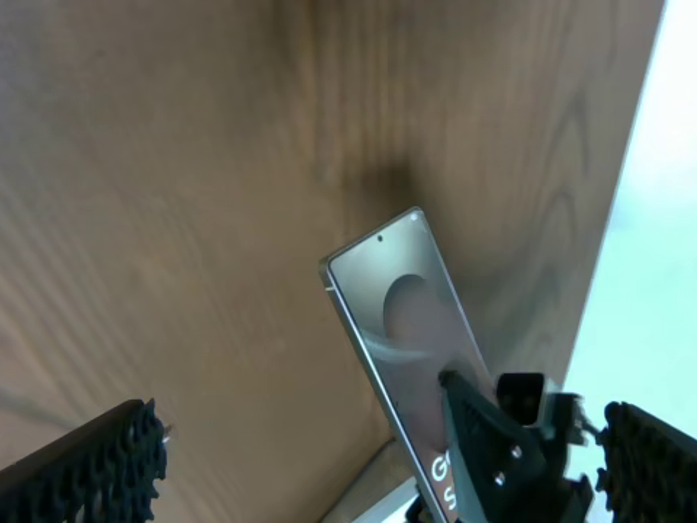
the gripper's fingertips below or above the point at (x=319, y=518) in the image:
above
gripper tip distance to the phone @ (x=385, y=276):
14.6 cm
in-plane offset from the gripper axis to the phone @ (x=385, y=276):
left 0.3 cm, then down 3.9 cm
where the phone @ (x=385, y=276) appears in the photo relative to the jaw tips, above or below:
above
